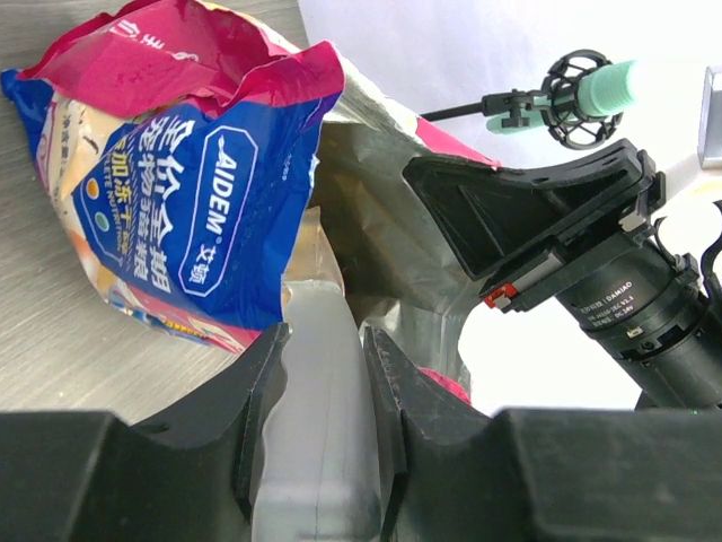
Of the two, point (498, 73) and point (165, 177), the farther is point (498, 73).
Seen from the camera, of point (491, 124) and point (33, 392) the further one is point (491, 124).
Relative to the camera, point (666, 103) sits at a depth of 58.0 cm.
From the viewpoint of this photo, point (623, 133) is 61.5 cm away.
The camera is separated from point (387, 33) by 68.4 cm.
